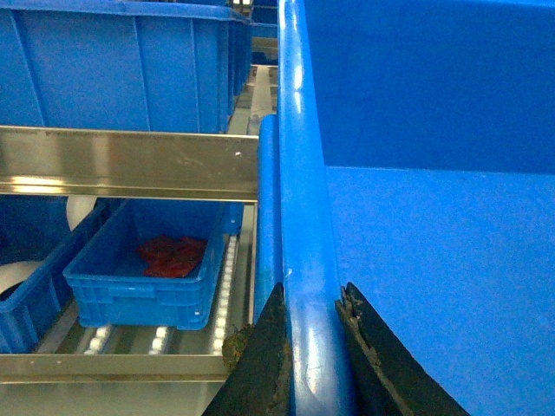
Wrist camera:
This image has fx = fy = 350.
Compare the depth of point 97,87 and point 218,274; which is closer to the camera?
Point 97,87.
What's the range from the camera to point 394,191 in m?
0.316 m.
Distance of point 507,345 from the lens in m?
0.245 m.
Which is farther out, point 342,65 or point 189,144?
Point 189,144.
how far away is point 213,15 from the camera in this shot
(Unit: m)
0.407 m.
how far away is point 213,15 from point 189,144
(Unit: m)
0.160 m.
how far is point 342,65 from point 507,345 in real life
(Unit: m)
0.230 m.
